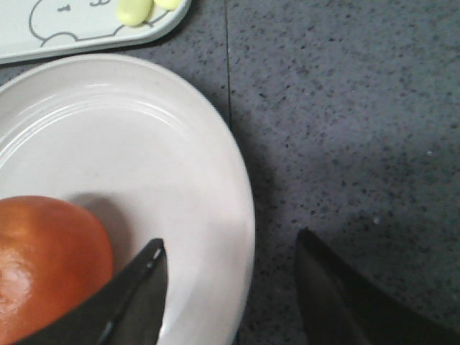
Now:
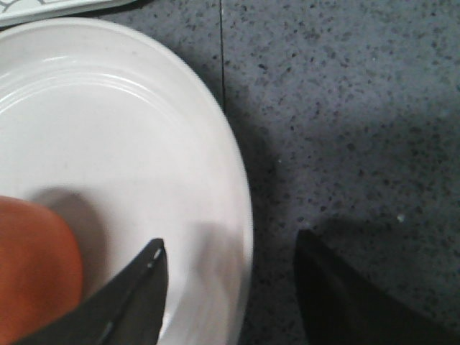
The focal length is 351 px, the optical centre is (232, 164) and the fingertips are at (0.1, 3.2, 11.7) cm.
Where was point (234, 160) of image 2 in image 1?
[240, 170]
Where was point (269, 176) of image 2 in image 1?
[268, 185]
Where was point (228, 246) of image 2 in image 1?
[235, 241]
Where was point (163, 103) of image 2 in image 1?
[180, 123]
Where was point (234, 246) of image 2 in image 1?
[239, 242]
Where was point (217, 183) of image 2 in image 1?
[225, 189]
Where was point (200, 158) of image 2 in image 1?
[211, 169]
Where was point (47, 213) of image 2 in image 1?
[82, 211]
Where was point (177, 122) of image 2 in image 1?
[192, 139]
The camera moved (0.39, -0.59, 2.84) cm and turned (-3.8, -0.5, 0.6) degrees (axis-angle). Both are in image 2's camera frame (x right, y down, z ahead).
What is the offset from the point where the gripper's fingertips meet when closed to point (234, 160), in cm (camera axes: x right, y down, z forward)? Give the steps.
Same point in image 1: (240, 170)
Lens distortion: small
Corrected for the turn = (240, 170) rotated by (3.8, 0.5, -0.6) degrees = (243, 147)
Parallax in y = 147 - 160 = -13 px
Pixels from centre = 147 - 164 = -17 px
Depth = (focal length · move down - pixels from centre · move ahead) / parallax = (351 · (-0.59) - (-17) · 2.84) / (-13) = (-207.09 - (-48.28)) / (-13) = -158.81 / (-13) = 12.2 cm
Right of the camera = (x - centre x) · depth / focal length = (234 - 232) · 12.2 / 351 = 0.1 cm
Down from the camera = (y - centre y) · depth / focal length = (160 - 164) · 12.2 / 351 = -0.1 cm
From the fingertips = (right, down, depth) - fingertips = (0.1, -0.1, 12.2) - (0.1, 3.2, 11.7) = (0.0, -3.3, 0.5) cm
Would the fingertips close on that exact spot? no
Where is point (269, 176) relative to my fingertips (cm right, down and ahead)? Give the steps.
Same point in image 1: (268, 185)
Lens distortion: small
Corrected for the turn = (268, 185) rotated by (3.8, 0.5, -0.6) degrees = (271, 161)
Parallax in y = 161 - 176 = -15 px
Pixels from centre = 161 - 164 = -3 px
Depth = (focal length · move down - pixels from centre · move ahead) / parallax = (351 · (-0.59) - (-3) · 2.84) / (-15) = (-207.09 - (-8.52)) / (-15) = -198.57 / (-15) = 13.2 cm
Right of the camera = (x - centre x) · depth / focal length = (269 - 232) · 13.2 / 351 = 1.4 cm
Down from the camera = (y - centre y) · depth / focal length = (176 - 164) · 13.2 / 351 = 0.5 cm
From the fingertips = (right, down, depth) - fingertips = (1.4, 0.5, 13.2) - (0.1, 3.2, 11.7) = (1.3, -2.7, 1.5) cm
Would the fingertips close on that exact spot? no
